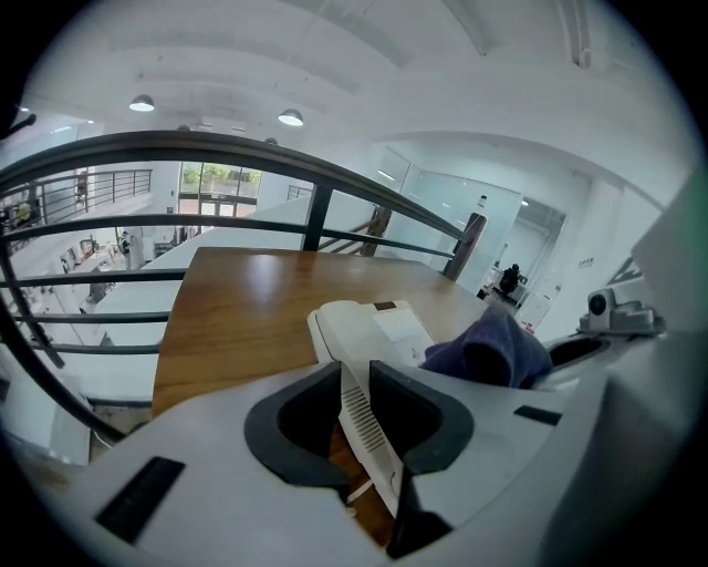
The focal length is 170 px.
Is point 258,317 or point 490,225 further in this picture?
point 490,225

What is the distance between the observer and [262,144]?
35.7 cm

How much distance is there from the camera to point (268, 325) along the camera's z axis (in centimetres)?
24.1

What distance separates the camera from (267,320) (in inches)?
9.75

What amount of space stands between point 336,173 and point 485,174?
5251 mm

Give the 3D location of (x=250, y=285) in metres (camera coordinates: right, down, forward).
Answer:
(-0.215, 0.004, 0.304)

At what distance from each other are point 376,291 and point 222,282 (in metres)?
0.371

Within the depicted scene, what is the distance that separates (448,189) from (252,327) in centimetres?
585.4

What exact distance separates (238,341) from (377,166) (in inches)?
207.20

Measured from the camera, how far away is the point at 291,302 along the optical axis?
1.006 feet

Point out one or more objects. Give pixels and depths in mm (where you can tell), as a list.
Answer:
- table [238, 310]: 240 mm
- telephone [376, 330]

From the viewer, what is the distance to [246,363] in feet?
0.573

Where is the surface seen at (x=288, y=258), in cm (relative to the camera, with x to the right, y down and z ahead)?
(-19.9, -7.1, 45.9)

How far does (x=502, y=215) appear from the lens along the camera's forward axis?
11.291 feet

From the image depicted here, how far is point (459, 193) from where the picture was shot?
4.138 m

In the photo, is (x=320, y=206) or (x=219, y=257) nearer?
(x=219, y=257)

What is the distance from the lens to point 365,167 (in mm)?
4020

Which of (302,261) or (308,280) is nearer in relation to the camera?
(308,280)
